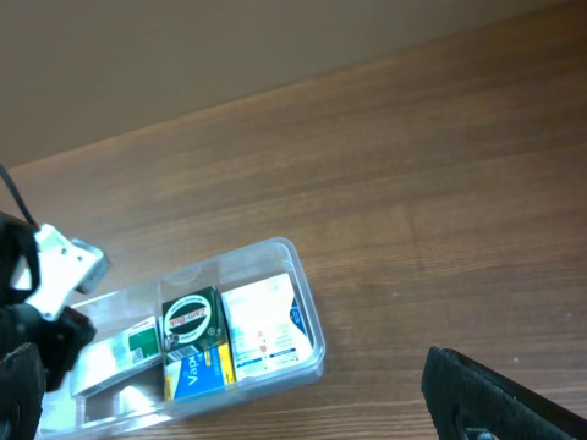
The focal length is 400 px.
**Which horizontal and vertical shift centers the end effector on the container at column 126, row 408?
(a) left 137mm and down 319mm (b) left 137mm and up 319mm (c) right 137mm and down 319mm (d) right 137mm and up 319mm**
a

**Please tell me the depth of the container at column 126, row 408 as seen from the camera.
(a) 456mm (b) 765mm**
a

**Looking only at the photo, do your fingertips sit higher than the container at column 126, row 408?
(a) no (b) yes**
b

